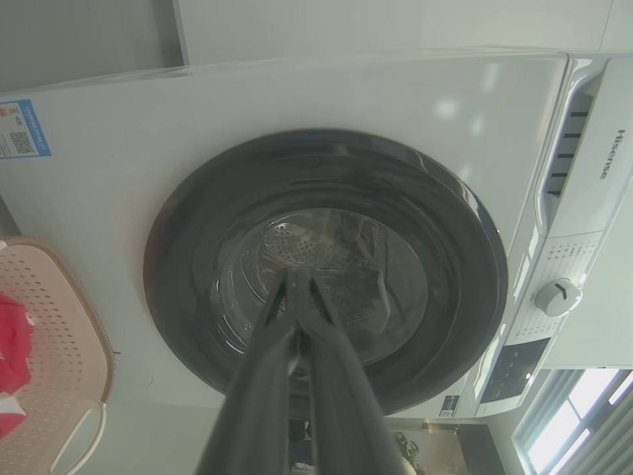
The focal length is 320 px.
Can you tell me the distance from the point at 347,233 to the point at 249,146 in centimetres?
17.4

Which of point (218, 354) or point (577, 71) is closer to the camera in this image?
point (577, 71)

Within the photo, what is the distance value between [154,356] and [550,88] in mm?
689

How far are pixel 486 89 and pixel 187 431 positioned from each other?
1217mm

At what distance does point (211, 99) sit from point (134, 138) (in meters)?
0.11

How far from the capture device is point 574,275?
464 mm

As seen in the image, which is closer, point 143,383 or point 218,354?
point 218,354

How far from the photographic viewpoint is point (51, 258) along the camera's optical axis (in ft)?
1.27

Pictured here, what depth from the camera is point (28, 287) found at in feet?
1.35

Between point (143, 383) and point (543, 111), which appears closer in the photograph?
point (543, 111)

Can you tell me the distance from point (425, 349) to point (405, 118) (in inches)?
12.47

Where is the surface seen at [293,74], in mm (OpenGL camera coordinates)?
(-23, 164, -333)

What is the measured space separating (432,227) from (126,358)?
584 mm

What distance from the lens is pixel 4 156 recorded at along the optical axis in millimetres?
398

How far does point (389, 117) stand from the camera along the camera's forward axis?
0.35 m

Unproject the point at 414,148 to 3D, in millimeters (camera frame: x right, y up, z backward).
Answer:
(106, 96, -361)

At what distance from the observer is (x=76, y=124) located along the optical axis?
0.37 m

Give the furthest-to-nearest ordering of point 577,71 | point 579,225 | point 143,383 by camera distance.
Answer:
point 143,383
point 579,225
point 577,71

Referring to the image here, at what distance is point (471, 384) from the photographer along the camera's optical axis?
1.857ft

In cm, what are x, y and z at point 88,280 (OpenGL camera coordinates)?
(-35.9, -6.8, -49.0)

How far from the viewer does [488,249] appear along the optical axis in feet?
1.22

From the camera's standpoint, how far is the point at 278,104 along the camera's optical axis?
346 mm

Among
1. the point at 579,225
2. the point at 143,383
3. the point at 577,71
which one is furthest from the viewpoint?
the point at 143,383
